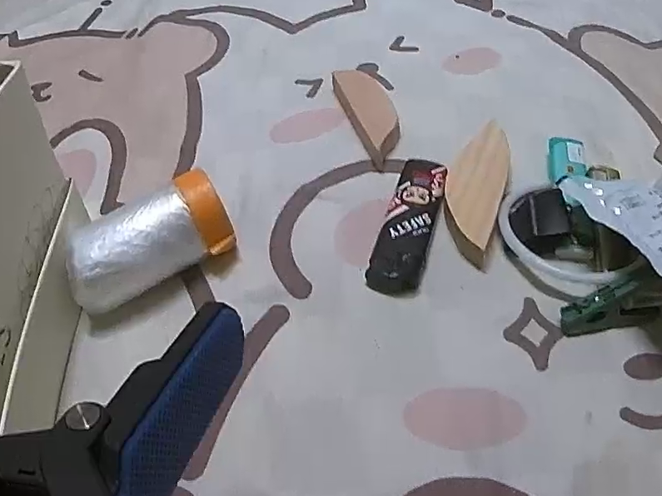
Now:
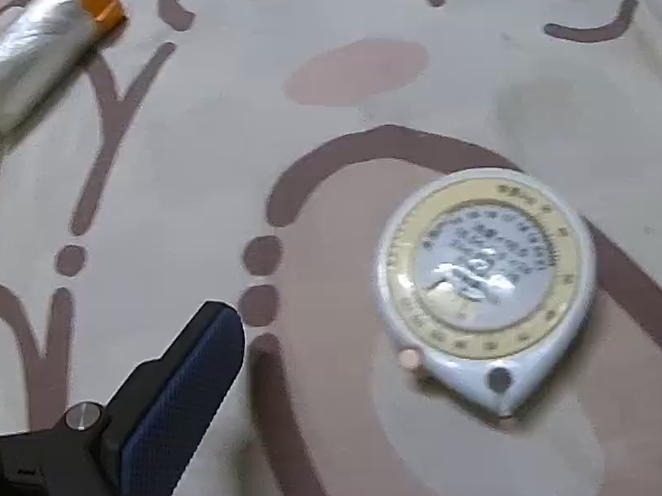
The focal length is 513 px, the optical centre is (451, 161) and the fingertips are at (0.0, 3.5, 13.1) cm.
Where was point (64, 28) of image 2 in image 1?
[174, 249]
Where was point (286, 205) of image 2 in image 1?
out of view
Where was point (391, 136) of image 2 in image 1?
[490, 487]
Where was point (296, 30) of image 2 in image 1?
[414, 354]
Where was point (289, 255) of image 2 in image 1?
out of view
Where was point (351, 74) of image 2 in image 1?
[461, 419]
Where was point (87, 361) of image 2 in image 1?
out of view
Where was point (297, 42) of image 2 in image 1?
[415, 368]
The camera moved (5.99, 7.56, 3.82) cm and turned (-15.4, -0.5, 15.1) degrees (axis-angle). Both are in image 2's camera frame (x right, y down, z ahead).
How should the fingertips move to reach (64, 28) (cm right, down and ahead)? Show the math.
In image 1: (174, 249)
Lens distortion: too large to triangulate
Estimated depth: about 17.9 cm
Right of the camera: about -17.7 cm
Down from the camera: about -6.1 cm
From the fingertips = (right, down, depth) - fingertips = (-17.7, -6.1, 17.9) - (0.0, 3.5, 13.1) = (-17.7, -9.6, 4.8) cm
Between the fingers? no
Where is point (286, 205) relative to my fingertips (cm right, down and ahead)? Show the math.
In image 1: out of view, so can't triangulate
Estimated depth: about 14.4 cm
Right of the camera: about -4.8 cm
Down from the camera: about 1.3 cm
From the fingertips = (right, down, depth) - fingertips = (-4.8, 1.3, 14.4) - (0.0, 3.5, 13.1) = (-4.8, -2.2, 1.3) cm
Between the fingers? no
